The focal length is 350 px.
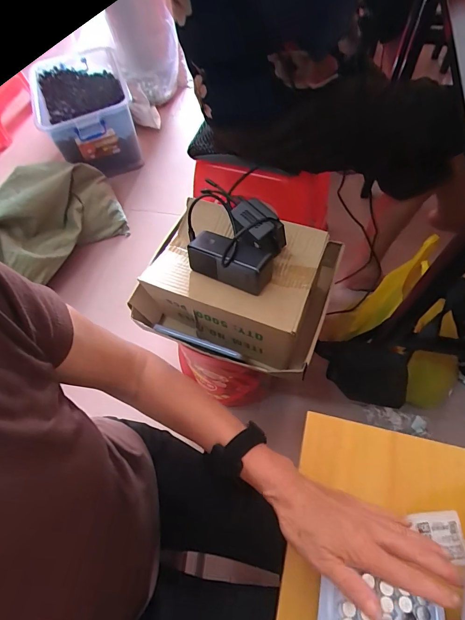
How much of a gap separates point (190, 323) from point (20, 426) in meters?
0.429

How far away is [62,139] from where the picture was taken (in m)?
1.158

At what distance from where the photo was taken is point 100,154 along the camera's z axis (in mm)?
1226

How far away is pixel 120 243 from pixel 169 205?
42.3 centimetres

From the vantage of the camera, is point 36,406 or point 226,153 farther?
point 226,153

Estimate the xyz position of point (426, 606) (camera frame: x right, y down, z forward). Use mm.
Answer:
(165, 251, 301)

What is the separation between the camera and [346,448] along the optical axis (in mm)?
438

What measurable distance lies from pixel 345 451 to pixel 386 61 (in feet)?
5.350

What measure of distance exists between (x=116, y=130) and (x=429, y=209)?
1.011 meters

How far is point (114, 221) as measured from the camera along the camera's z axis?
117.4cm

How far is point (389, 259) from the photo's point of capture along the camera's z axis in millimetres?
1190

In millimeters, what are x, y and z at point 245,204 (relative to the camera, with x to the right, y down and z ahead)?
(20, -158, 532)

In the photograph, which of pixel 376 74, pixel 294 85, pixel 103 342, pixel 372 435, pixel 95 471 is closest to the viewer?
pixel 95 471

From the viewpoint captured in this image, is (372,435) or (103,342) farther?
(372,435)

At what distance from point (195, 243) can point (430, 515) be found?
0.455 metres

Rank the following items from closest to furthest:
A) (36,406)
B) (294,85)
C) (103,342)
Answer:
1. (36,406)
2. (103,342)
3. (294,85)

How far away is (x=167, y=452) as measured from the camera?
0.531 m

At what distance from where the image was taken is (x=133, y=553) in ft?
1.259

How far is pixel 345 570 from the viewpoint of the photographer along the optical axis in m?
0.288

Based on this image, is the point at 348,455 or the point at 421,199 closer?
the point at 348,455

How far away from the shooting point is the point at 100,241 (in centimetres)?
118.2

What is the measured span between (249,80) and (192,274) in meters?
0.306

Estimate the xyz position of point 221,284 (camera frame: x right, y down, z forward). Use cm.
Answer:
(-1.7, -4.1, 56.3)
